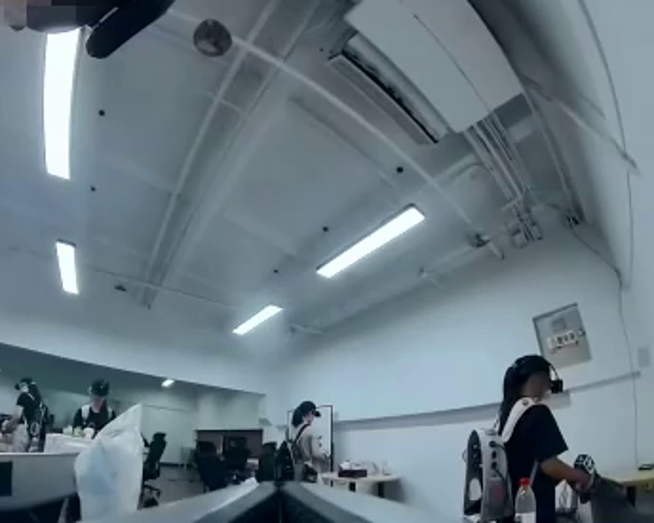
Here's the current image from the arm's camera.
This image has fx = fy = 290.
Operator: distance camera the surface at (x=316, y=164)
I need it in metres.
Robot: Looking through the camera, the surface at (x=316, y=164) is about 2.74 m away.
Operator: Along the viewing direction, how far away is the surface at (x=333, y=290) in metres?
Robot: The surface at (x=333, y=290) appears at a camera distance of 4.26 m.
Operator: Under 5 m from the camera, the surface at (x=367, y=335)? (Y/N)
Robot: Y.
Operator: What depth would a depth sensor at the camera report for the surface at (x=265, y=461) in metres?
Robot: The estimated depth of the surface at (x=265, y=461) from the camera is 2.78 m.
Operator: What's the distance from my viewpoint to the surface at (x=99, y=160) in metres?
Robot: The camera's distance to the surface at (x=99, y=160) comes out to 2.50 m.
